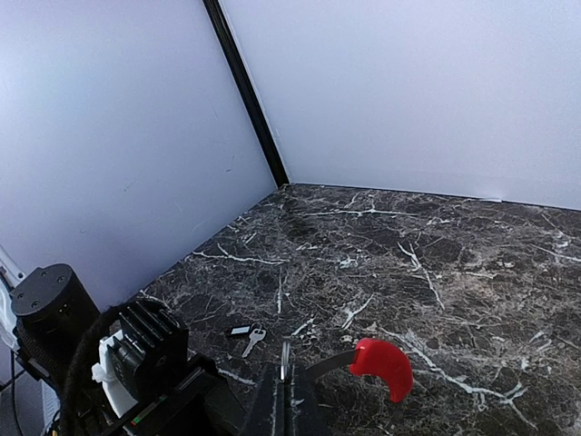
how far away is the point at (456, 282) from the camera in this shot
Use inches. The depth is 14.9 in.
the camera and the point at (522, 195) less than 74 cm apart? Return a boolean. True
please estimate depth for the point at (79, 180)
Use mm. About 592 mm.
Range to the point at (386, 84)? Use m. Roughly 0.562 m.
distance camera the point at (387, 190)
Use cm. It's roughly 71.3 cm from the lens.
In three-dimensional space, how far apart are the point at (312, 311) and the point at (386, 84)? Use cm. Close to 45.4 cm.
